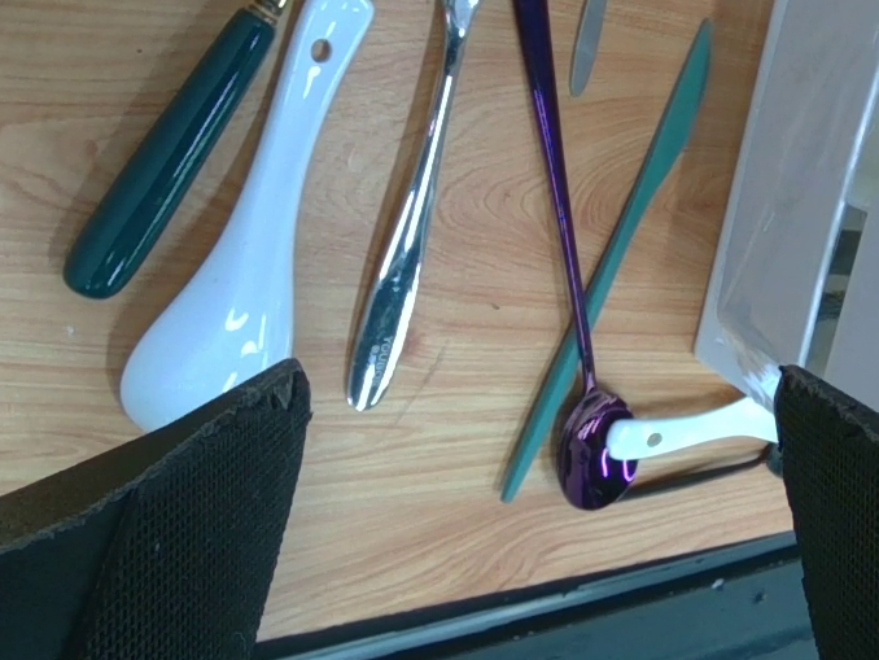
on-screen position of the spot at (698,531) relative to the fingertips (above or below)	below
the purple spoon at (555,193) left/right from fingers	right: 0.004 m
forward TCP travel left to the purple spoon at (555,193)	0.122 m
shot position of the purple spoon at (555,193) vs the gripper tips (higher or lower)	higher
